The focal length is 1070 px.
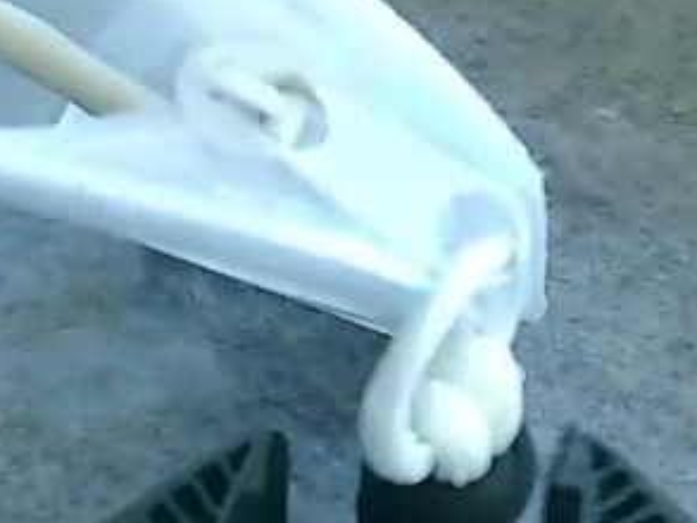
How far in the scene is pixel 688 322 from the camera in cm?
29.1

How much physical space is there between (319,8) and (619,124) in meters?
0.281

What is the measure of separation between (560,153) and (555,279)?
0.059m

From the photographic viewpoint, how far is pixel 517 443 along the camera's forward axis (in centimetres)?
10.5

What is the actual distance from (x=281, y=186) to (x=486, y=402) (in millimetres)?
28

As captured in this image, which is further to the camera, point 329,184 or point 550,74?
point 550,74

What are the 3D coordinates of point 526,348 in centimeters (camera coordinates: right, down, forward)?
(4.7, 2.3, 28.1)

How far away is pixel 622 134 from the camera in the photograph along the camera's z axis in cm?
35.2

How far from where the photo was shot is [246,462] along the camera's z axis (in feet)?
0.385

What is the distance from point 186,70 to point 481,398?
0.040m

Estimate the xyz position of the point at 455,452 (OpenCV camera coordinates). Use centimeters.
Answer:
(1.0, 1.7, 9.7)

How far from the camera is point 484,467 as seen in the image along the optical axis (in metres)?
0.100

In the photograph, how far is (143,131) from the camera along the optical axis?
9.1cm

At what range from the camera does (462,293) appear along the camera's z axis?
3.49 inches

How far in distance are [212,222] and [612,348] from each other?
0.699 feet

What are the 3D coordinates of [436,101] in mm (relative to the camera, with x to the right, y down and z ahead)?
(8, -14, 92)

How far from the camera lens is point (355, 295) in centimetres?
9.0

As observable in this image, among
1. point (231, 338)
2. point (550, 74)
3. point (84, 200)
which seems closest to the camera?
point (84, 200)

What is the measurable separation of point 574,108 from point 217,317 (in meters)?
0.151

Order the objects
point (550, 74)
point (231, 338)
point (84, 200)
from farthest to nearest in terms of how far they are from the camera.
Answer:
point (550, 74)
point (231, 338)
point (84, 200)

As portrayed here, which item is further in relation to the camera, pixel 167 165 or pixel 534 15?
pixel 534 15

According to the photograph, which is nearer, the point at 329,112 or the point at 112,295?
the point at 329,112

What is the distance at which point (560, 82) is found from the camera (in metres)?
0.372
